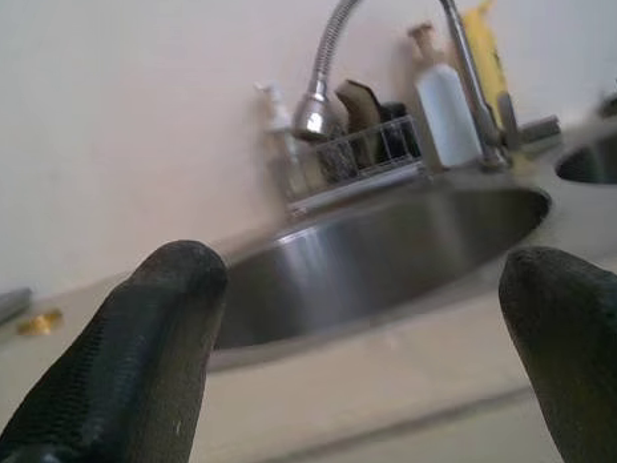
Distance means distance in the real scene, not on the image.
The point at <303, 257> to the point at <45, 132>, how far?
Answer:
44.9 centimeters
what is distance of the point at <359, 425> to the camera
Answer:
23.2 centimeters
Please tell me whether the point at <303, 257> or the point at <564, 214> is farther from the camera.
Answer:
The point at <303, 257>
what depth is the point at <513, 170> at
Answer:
60.4 centimeters
